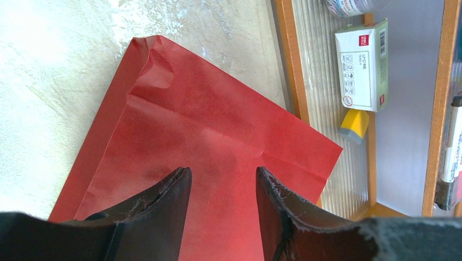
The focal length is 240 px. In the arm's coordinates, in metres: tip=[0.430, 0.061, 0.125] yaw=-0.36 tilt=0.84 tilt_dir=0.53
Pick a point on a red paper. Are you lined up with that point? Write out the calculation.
Red paper: at (182, 118)
Where the gripper would land, going straight down: (196, 155)
Error right in the image ≈ -0.011 m
Error up in the image ≈ 0.030 m
Image right, in the arm's axes = (cos(yaw), sin(yaw)) = (cos(-0.36), sin(-0.36)) = (0.936, -0.352)
Image up, in the arm's axes = (-sin(yaw), cos(yaw)) = (0.352, 0.936)
Move = error right × image right + error up × image up = -0.011 × (0.936, -0.352) + 0.030 × (0.352, 0.936) = (0.000, 0.032) m
New position = tip + move = (0.430, 0.061) + (0.000, 0.032) = (0.430, 0.093) m
Length of the move = √(0.000² + 0.032²) = 0.032 m
Lined up (within 0.02 m)? 0.032 ≥ 0.02, so no
